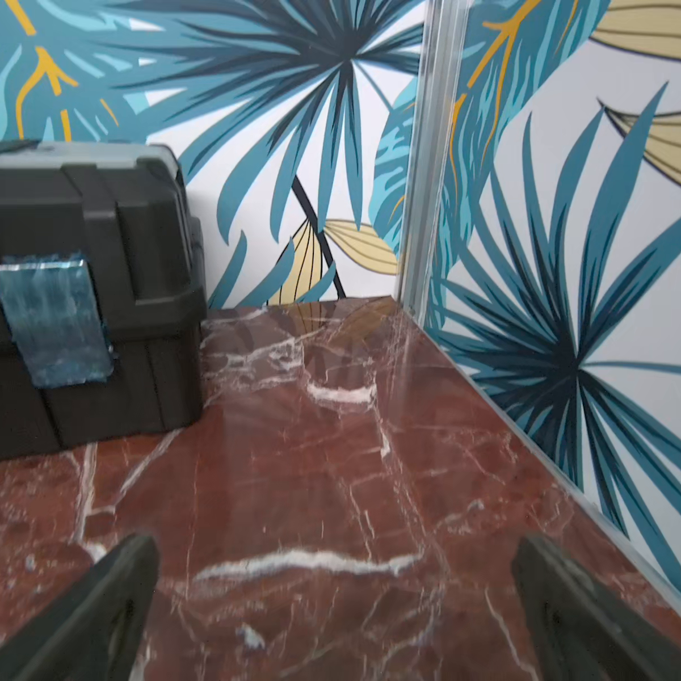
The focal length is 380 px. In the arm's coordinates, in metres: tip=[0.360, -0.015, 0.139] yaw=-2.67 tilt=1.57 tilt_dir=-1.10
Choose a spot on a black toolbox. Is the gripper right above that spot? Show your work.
Black toolbox: at (1, 270)
Where the gripper would land: below the picture
Gap right in the picture ~ -0.186 m
Gap up in the picture ~ 0.140 m
Picture right, in the arm's axes = (cos(yaw), sin(yaw)) = (cos(-2.67), sin(-2.67)) = (-0.891, -0.454)
Picture up, in the arm's axes = (-sin(yaw), cos(yaw)) = (0.454, -0.891)
Move = gap right * picture right + gap up * picture up = -0.186 * (-0.891, -0.454) + 0.140 * (0.454, -0.891) = (0.229, -0.040) m
Goal = tip + move = (0.360, -0.015) + (0.229, -0.040) = (0.589, -0.055) m
Length of the move = sqrt(0.229**2 + (-0.040)**2) = 0.232 m
Lined up (within 0.02 m)? 0.232 >= 0.02, so no
